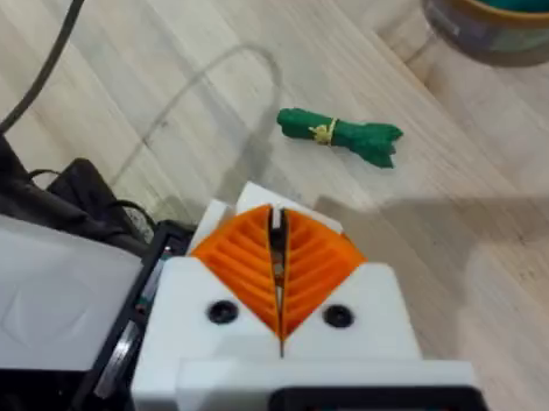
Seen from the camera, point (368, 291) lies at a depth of 12.9 cm.
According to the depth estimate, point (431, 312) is 34.7 cm from the camera.
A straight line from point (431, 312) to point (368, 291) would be 24.7 cm long.
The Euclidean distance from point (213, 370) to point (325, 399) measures 2.5 cm.
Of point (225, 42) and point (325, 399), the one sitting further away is point (225, 42).
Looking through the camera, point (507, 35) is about 27.7 cm away.
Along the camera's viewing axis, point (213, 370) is 9.6 cm out.
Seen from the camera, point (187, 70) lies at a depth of 41.3 cm.
